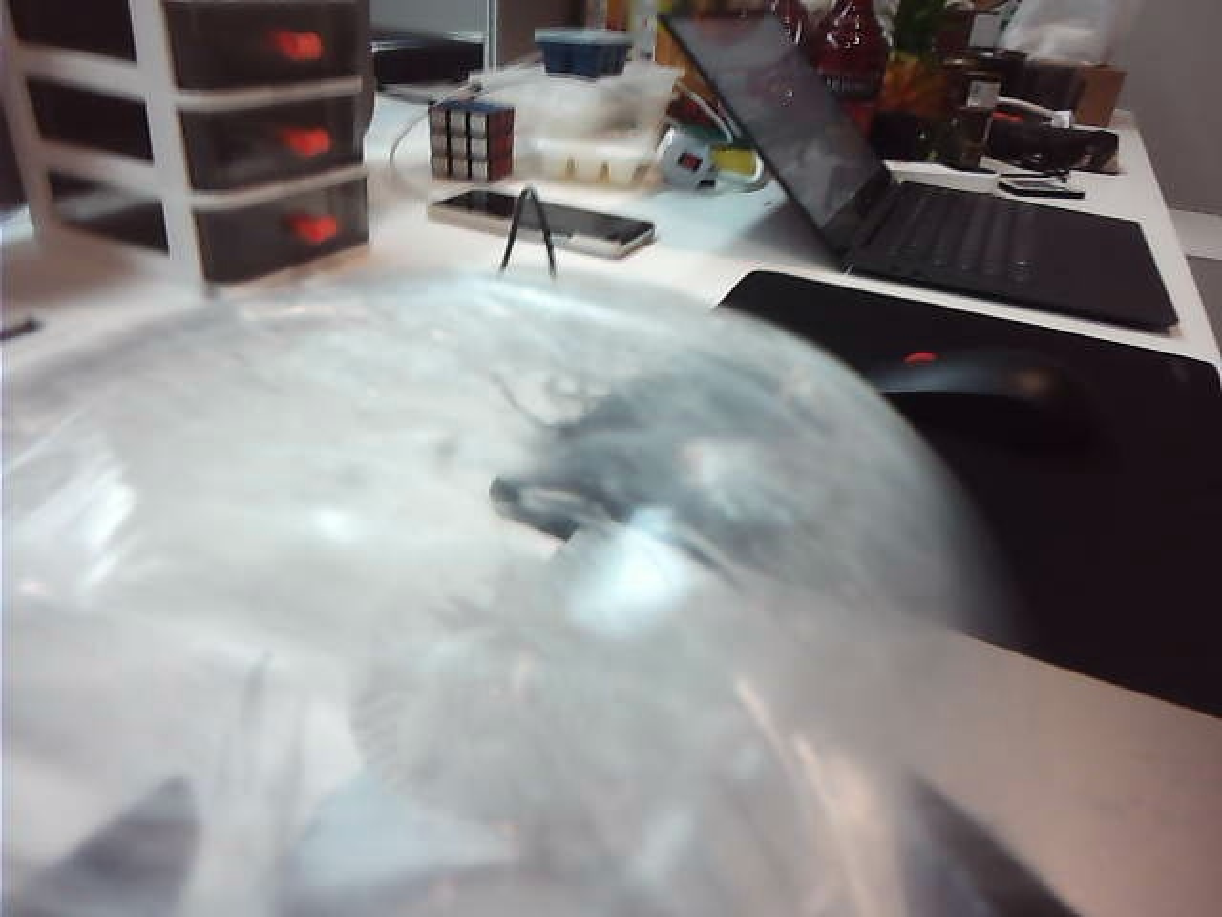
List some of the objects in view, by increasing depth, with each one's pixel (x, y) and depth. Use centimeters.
- clear plastic dome: [470, 595]; 26.9 cm
- black mouse pad: [1110, 545]; 32.9 cm
- black computer mouse: [1016, 398]; 39.8 cm
- plastic drawer organizer: [195, 140]; 45.1 cm
- smartphone: [606, 235]; 63.2 cm
- black laptop: [1054, 258]; 66.9 cm
- rubik's cube: [468, 140]; 76.0 cm
- blue plastic container: [585, 52]; 81.5 cm
- red bottle: [848, 48]; 87.3 cm
- smartphone: [1051, 188]; 94.3 cm
- cardboard box: [1102, 85]; 143.0 cm

